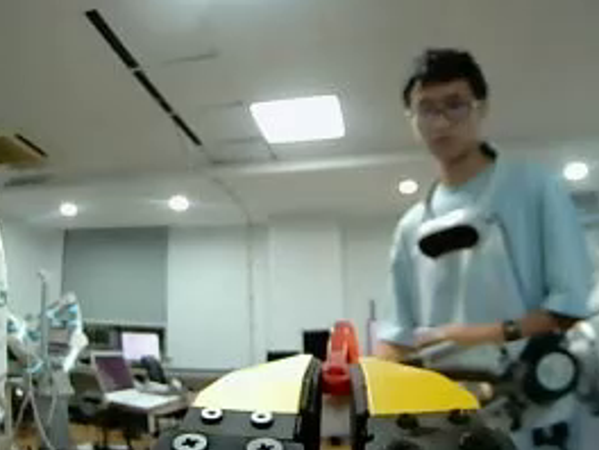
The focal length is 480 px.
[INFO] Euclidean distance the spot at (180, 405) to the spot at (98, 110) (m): 2.0
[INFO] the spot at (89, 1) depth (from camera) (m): 2.0
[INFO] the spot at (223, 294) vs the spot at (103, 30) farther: spot at (223, 294)
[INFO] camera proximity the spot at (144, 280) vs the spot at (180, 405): spot at (180, 405)
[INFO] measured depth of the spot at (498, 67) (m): 2.7
